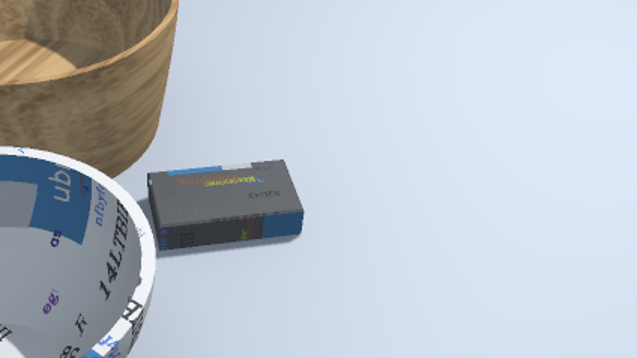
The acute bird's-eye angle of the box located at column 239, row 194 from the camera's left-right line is 16°.
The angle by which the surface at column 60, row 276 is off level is 54°.
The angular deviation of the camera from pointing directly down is 50°.
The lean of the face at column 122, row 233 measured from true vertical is 12°.
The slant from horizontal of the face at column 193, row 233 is 90°.
